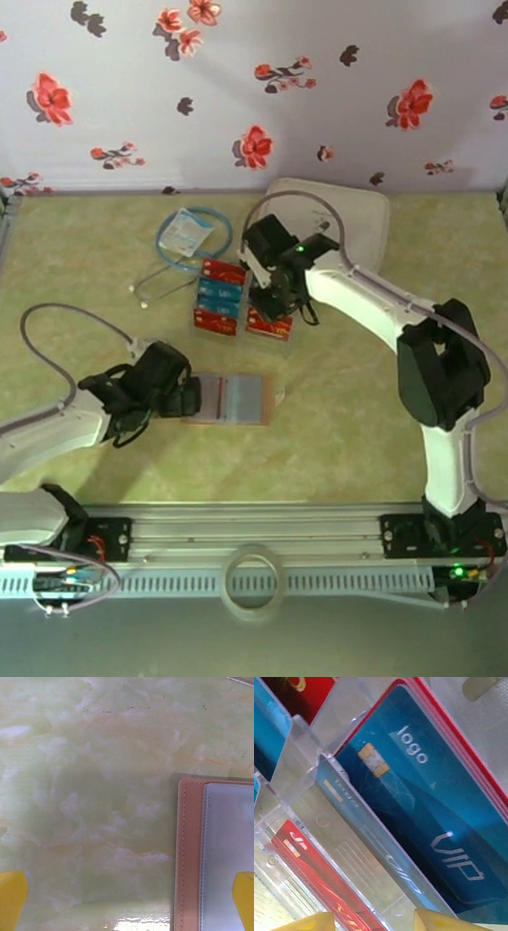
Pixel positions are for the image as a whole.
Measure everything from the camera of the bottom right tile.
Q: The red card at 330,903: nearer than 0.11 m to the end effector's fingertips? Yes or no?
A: Yes.
